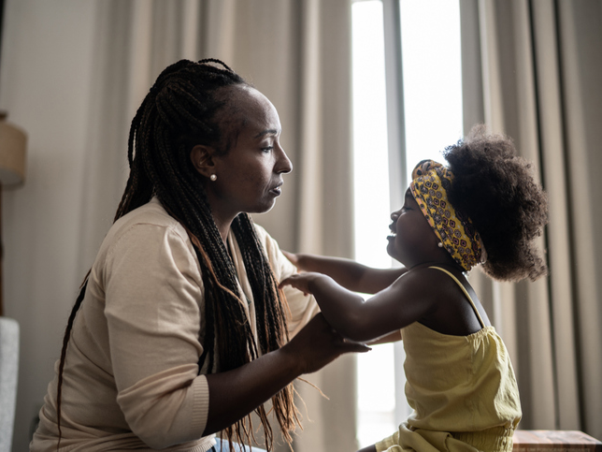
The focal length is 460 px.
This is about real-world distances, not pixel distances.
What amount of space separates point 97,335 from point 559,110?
210 cm

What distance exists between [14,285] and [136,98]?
129cm

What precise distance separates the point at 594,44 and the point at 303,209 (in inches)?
61.3

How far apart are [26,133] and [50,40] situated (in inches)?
23.8

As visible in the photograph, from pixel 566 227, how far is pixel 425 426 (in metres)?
1.43

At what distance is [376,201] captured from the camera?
2.32m

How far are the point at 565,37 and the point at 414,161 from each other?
0.87 meters

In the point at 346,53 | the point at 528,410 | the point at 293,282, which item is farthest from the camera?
the point at 346,53

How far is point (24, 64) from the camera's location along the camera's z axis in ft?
9.22

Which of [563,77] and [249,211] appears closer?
[249,211]

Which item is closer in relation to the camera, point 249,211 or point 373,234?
point 249,211

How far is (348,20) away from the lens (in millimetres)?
2339

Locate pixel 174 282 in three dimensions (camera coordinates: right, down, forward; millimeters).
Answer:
(-223, 99, 816)

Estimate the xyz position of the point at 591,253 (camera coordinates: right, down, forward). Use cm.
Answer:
(128, 12, 200)

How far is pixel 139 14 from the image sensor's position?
2.49 meters

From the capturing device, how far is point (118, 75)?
8.47ft

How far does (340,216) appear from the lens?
87.8 inches

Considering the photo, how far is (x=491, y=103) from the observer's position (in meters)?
2.12

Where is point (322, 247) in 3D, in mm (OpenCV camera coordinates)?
(108, 105, 2256)

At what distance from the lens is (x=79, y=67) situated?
2730mm

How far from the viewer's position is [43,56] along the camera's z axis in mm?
2789

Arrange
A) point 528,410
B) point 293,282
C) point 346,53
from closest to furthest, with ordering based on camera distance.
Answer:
point 293,282, point 528,410, point 346,53
